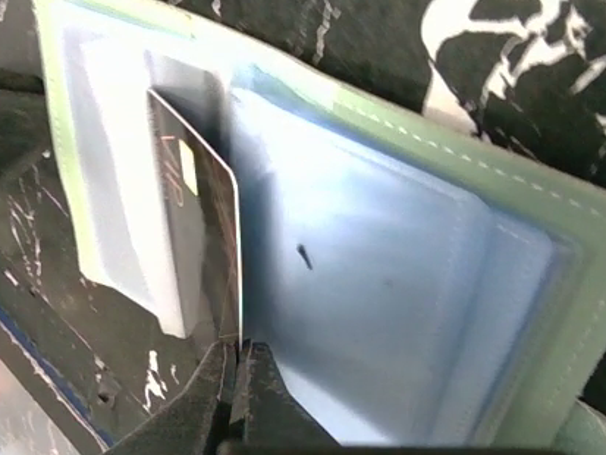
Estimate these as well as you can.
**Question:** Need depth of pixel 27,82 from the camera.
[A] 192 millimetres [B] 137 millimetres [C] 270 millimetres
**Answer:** A

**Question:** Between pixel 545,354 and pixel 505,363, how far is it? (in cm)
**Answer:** 0.8 centimetres

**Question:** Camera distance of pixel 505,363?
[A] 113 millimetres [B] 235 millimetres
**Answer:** A

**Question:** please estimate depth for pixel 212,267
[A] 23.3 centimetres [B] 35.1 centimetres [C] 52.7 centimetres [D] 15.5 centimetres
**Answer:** D

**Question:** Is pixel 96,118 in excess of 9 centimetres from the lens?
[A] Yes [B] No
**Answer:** A

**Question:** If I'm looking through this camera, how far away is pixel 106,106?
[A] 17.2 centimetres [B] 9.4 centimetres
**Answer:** A

